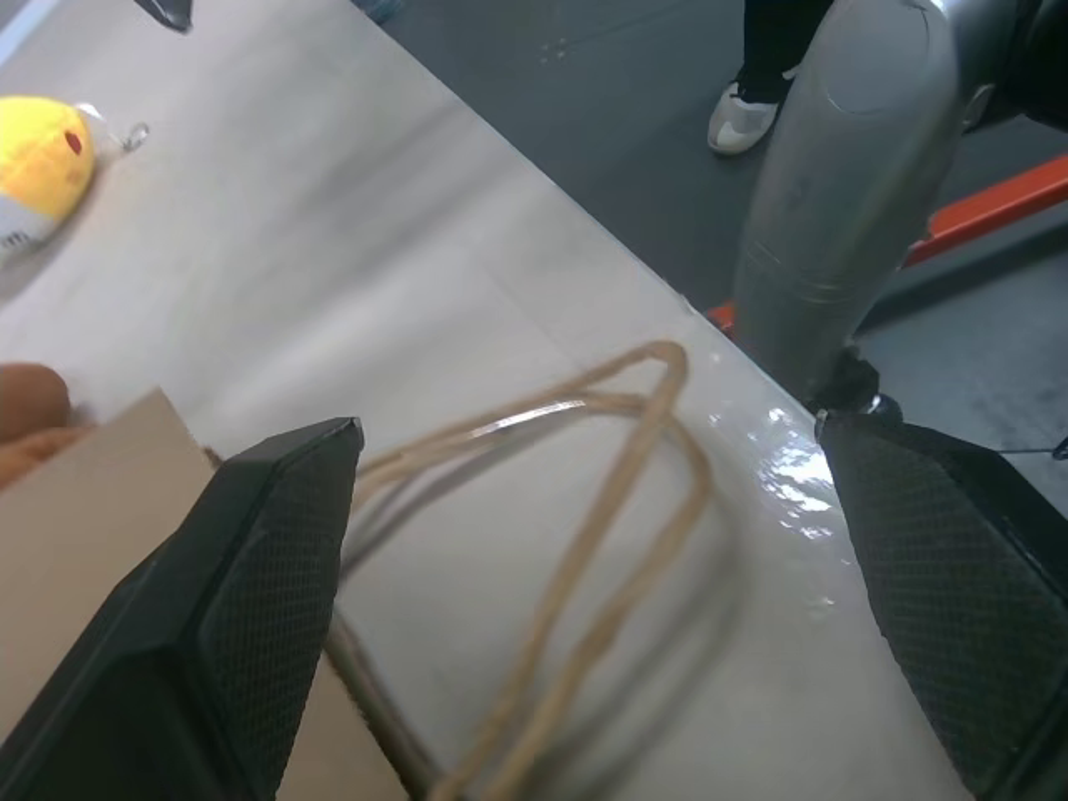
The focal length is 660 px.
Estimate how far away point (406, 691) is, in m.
0.14
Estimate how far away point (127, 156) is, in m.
0.34
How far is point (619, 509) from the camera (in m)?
0.14
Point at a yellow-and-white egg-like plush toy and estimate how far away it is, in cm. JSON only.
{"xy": [45, 141], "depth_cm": 31.6}
